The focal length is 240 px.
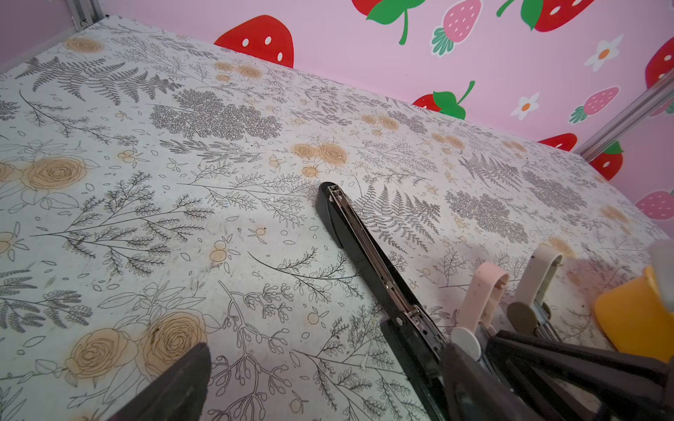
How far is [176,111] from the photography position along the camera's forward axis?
0.971ft

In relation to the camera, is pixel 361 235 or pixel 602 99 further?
pixel 602 99

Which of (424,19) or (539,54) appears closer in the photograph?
(424,19)

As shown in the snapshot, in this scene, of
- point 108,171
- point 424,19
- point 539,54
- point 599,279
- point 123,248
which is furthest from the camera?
point 539,54

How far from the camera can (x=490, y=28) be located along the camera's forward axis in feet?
1.544

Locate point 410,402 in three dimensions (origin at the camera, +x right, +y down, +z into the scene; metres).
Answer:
(0.062, 0.126, 0.174)

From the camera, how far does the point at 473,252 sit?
29.3cm

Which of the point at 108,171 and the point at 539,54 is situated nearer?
the point at 108,171

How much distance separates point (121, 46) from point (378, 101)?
0.433 m

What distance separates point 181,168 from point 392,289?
0.777ft

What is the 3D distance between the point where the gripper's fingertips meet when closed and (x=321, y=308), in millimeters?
105

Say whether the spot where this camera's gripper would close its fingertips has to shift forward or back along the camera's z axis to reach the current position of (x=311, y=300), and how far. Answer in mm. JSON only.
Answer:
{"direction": "forward", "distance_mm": 106}

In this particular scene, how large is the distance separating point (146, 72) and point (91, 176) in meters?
0.198

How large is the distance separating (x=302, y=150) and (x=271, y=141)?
0.137ft

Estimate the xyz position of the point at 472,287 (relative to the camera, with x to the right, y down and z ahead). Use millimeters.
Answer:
(115, 50, 187)

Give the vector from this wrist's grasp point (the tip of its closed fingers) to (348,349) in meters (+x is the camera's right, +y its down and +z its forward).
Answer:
(0.017, 0.043, 0.090)

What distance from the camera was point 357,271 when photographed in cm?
22.9

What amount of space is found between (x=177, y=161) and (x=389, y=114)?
0.382m

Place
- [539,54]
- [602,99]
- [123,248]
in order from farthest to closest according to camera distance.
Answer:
[602,99] → [539,54] → [123,248]

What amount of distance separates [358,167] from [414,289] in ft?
0.564

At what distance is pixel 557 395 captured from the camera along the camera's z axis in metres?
0.157

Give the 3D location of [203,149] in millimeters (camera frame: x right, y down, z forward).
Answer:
(-142, -75, 269)

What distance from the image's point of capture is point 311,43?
47.2 centimetres

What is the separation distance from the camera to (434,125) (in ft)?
1.630

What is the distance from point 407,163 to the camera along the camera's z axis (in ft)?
1.226

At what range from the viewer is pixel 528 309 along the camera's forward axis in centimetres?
22.9

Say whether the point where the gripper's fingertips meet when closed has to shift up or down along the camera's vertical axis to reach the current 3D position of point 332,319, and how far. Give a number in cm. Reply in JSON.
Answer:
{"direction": "down", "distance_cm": 2.6}
